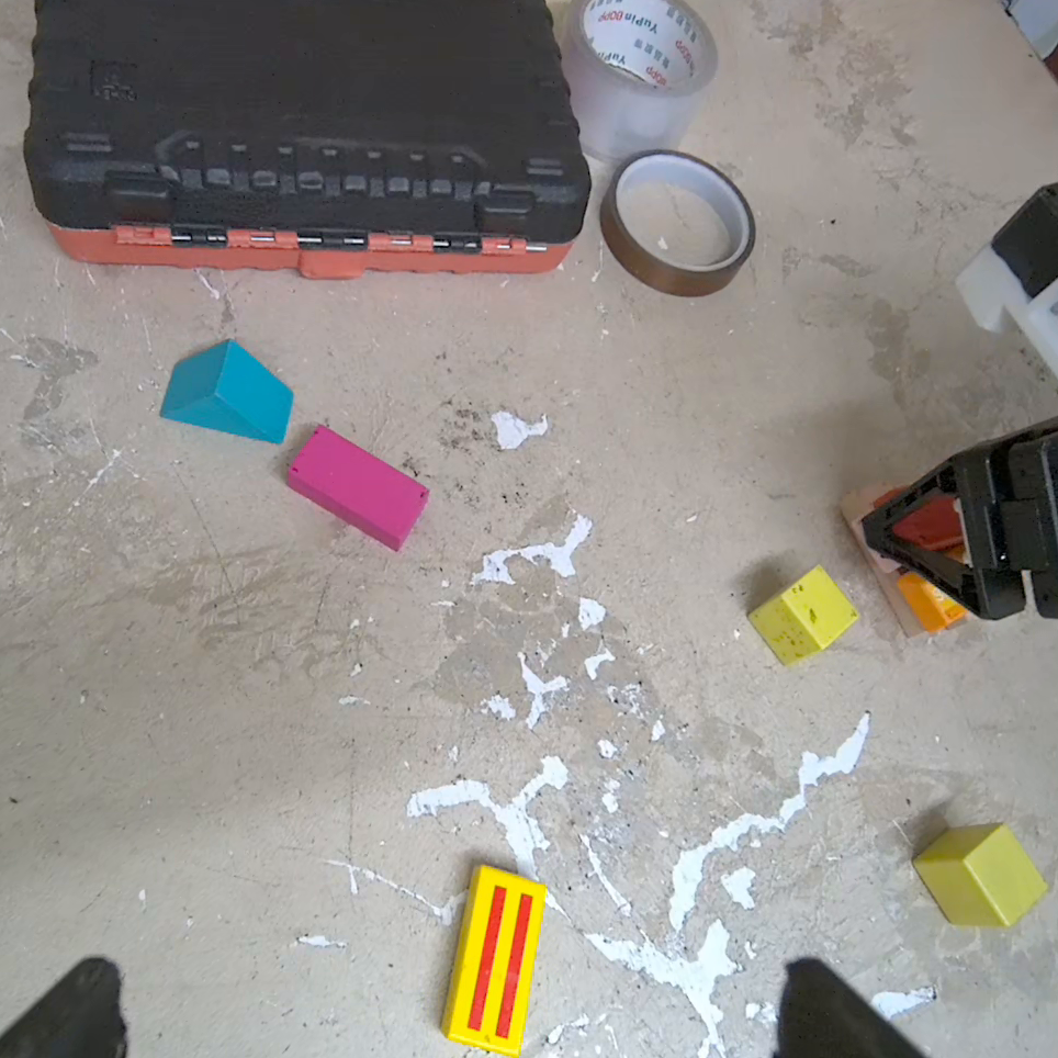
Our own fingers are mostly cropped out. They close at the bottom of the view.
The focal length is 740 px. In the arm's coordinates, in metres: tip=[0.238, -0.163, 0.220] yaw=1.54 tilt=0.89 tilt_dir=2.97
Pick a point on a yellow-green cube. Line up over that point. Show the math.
Yellow-green cube: at (978, 871)
Spot straight below the gripper: (346, 963)
Gap right in the picture: about 0.261 m
Gap up in the picture: about 0.031 m
Picture right, in the arm's axes = (cos(yaw), sin(yaw)) = (cos(1.54), sin(1.54)) = (0.031, 1.000)
Picture up, in the arm's axes = (-sin(yaw), cos(yaw)) = (-1.000, 0.031)
Move = gap right * picture right + gap up * picture up = 0.261 * (0.031, 1.000) + 0.031 * (-1.000, 0.031) = (-0.023, 0.262) m
Goal = tip + move = (0.238, -0.163) + (-0.023, 0.262) = (0.215, 0.099) m
Length of the move = sqrt((-0.023)^2 + 0.262^2) = 0.263 m
Lined up already (within 0.02 m)? 0.263 >= 0.02, so no
